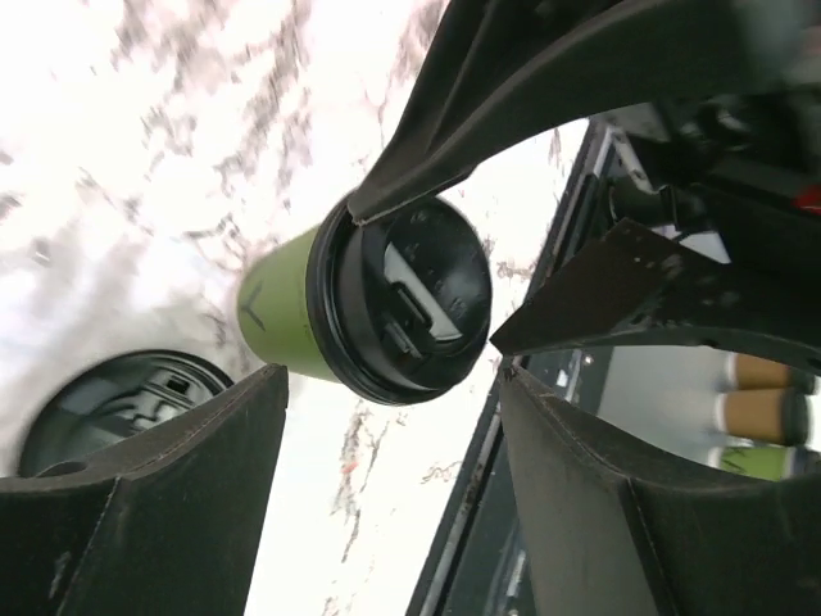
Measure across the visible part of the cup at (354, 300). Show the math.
True size ≈ 12.4 cm
Endpoints: (237, 300), (490, 300)
Apparent size = 490 - 237 = 253 px
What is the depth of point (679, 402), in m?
0.66
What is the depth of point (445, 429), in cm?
36.5
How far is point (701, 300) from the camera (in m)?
0.17
